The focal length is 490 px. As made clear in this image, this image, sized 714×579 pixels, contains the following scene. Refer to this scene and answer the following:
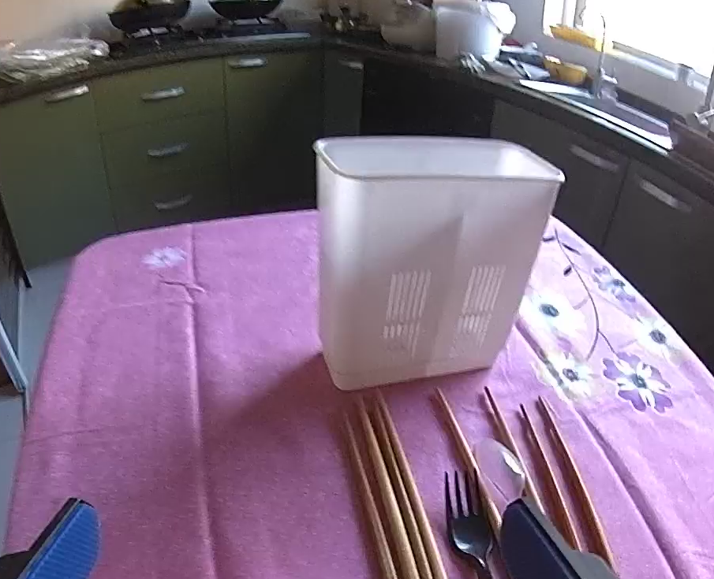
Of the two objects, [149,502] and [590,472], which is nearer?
[149,502]

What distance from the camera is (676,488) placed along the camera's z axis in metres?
0.28

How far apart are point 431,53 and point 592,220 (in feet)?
2.67

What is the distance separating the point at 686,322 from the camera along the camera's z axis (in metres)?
0.82

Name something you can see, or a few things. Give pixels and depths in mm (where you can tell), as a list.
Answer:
- white utensil holder [429, 255]: 275 mm
- bench [162, 405]: 307 mm
- clear spoon [504, 464]

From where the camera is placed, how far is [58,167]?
4.742 ft

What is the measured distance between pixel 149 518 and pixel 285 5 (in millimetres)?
2396

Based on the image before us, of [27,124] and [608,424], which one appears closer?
[608,424]

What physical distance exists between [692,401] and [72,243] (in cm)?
190.2

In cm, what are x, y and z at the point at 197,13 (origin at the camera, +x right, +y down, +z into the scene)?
(-65.6, -127.6, 185.0)

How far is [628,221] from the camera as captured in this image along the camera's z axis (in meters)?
0.91

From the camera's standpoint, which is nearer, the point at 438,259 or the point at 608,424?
the point at 438,259

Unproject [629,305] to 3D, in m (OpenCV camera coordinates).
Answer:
(0.294, 0.005, 0.465)

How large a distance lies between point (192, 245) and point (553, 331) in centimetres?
36.4

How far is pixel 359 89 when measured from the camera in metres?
1.64

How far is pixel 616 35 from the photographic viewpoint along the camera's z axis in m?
1.38

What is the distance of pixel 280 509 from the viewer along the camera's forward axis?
9.90 inches

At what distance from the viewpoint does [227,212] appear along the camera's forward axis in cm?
194.5
